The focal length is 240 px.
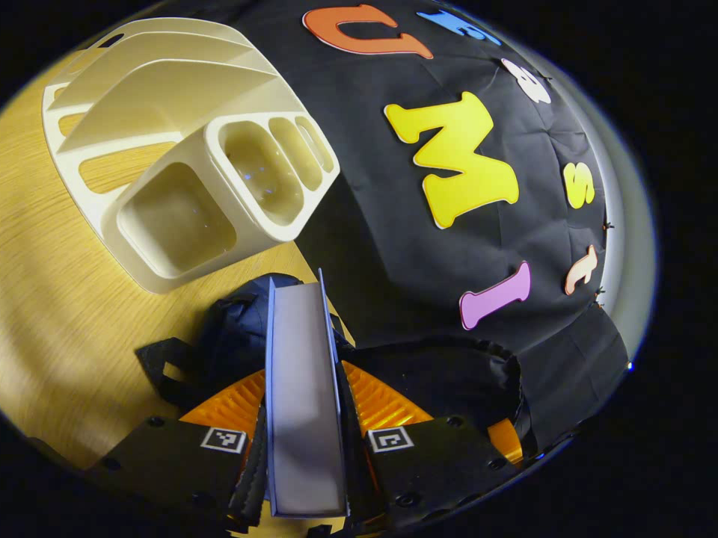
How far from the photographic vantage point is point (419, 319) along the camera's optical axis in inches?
26.43

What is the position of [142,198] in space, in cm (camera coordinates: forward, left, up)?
(9.8, 13.7, 5.5)

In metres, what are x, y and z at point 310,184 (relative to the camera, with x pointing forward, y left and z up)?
(0.212, 0.044, 0.093)

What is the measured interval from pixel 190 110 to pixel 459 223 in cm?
61.1

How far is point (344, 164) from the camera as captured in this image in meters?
0.46

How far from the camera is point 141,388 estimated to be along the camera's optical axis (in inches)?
3.68

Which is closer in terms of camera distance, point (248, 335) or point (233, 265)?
point (248, 335)

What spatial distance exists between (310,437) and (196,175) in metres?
0.17

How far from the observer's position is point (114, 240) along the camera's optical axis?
4.06 inches

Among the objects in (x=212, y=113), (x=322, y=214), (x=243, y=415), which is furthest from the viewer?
(x=322, y=214)

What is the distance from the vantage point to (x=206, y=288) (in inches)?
8.37

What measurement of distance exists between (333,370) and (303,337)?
0.03m

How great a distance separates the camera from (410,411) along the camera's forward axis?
89 millimetres

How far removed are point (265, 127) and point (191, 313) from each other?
0.656ft

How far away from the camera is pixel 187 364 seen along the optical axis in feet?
0.45

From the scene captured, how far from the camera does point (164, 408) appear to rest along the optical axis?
0.10 metres

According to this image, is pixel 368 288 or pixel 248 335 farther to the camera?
pixel 368 288

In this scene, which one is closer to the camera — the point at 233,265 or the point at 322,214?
the point at 233,265

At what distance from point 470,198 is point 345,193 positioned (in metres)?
0.32

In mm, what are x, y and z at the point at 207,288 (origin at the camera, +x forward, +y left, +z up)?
(213, 159, -23)

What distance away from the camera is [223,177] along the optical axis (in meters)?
0.10

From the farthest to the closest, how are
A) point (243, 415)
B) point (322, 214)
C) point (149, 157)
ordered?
1. point (322, 214)
2. point (149, 157)
3. point (243, 415)

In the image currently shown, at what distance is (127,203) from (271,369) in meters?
0.16
